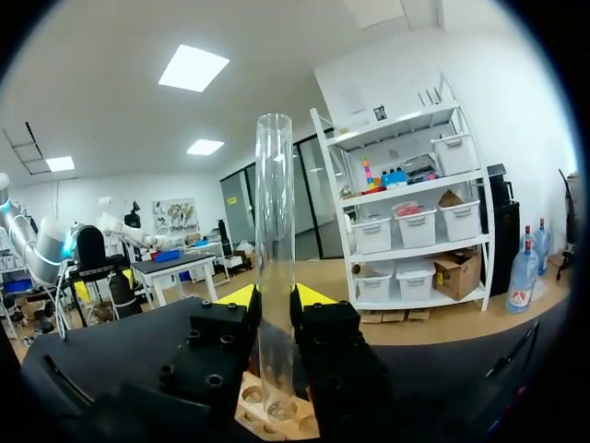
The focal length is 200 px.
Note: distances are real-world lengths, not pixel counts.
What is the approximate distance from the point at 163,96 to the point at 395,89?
2664 millimetres

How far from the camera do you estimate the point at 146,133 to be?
96.51 inches

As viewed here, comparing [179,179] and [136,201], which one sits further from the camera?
[179,179]

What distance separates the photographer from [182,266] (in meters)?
1.403

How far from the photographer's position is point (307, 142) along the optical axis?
11.341 ft

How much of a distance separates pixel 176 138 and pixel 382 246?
358.9 cm

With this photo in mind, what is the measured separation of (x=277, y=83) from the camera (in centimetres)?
221.9

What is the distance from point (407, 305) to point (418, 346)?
123.5 cm

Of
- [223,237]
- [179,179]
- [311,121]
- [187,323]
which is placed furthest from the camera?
[179,179]

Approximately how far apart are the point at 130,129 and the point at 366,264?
3603 millimetres

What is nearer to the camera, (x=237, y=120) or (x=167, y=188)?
(x=237, y=120)

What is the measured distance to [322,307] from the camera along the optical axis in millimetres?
78

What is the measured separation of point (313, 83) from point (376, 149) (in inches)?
60.11

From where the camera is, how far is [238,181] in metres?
4.735

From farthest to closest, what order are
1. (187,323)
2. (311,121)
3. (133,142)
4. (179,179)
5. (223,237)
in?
(179,179), (223,237), (311,121), (133,142), (187,323)

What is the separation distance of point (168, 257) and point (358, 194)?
183.2cm

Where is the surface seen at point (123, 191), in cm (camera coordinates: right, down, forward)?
(-350.4, -52.2, 324.1)

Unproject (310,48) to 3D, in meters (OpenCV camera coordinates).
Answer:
(0.308, -1.853, 1.560)

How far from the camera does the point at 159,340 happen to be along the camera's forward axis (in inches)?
11.85

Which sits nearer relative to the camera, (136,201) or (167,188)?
(136,201)

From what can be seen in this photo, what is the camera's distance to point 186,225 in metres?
4.247

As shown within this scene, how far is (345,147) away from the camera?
5.168 feet

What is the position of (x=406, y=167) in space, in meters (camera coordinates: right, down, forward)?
(0.895, -0.345, 1.179)
